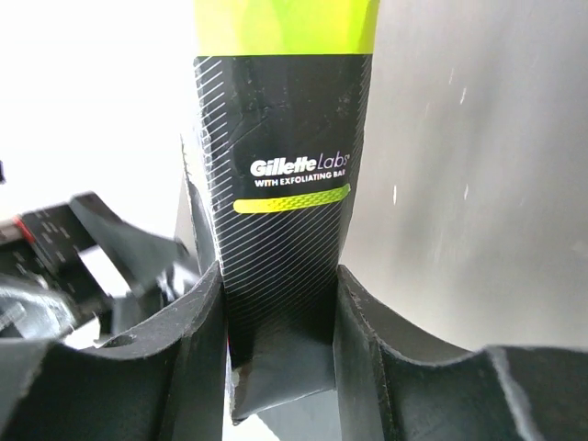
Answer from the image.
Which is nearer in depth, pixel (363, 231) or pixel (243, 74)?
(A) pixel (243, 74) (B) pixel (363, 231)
(A) pixel (243, 74)
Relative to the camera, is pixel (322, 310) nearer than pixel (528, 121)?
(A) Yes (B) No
(A) Yes
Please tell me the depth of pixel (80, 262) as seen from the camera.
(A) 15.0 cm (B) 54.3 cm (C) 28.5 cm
(C) 28.5 cm
